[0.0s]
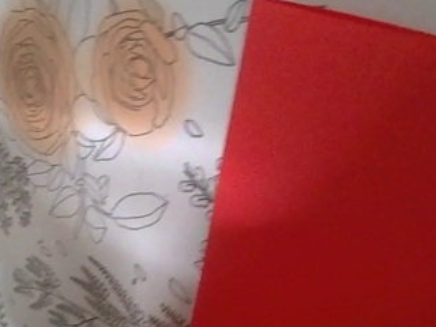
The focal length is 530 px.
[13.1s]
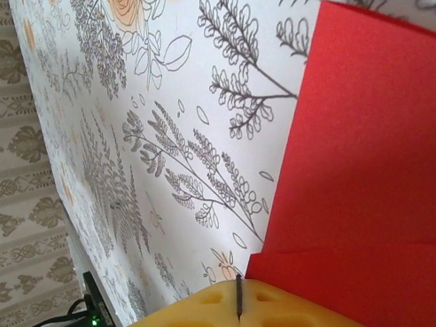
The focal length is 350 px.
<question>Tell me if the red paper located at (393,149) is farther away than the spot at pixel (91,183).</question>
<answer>no</answer>
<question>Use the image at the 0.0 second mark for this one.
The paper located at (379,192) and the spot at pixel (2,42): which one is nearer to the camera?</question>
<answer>paper located at (379,192)</answer>
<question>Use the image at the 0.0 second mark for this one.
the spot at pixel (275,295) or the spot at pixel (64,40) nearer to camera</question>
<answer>spot at pixel (275,295)</answer>
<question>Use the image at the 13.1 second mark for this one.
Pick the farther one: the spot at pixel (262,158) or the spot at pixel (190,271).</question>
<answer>spot at pixel (190,271)</answer>
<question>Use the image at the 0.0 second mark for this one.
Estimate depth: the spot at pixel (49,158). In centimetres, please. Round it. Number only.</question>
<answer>14</answer>
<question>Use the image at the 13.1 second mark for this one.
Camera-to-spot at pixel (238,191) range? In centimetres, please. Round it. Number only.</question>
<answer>9</answer>
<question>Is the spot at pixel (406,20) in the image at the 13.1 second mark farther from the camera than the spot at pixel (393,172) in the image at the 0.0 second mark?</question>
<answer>no</answer>
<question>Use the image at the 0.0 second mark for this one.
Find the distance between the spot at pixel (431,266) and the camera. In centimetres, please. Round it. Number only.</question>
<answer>7</answer>
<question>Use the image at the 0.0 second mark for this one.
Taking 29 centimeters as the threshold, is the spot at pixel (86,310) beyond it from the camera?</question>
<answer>no</answer>
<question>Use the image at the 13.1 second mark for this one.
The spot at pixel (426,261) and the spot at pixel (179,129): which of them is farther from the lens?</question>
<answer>spot at pixel (179,129)</answer>
